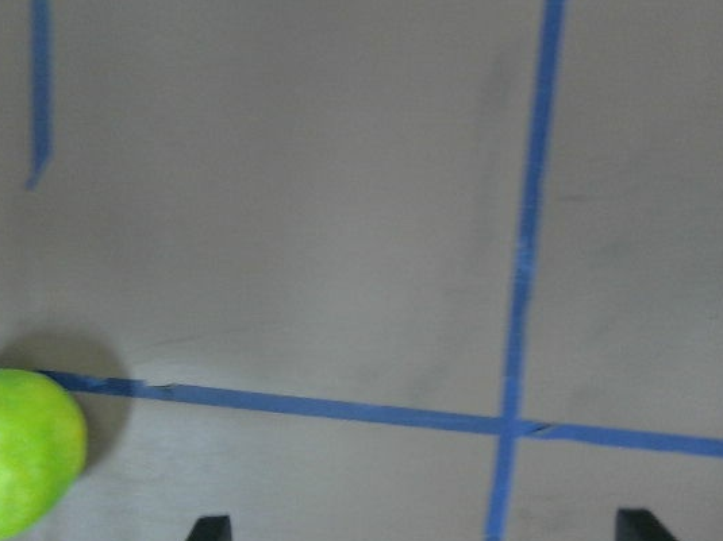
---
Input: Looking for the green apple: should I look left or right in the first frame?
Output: left
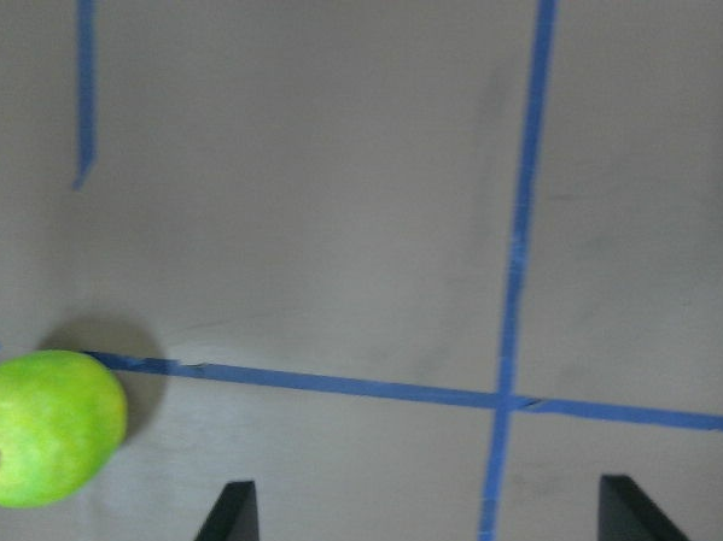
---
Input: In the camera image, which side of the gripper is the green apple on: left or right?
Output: left
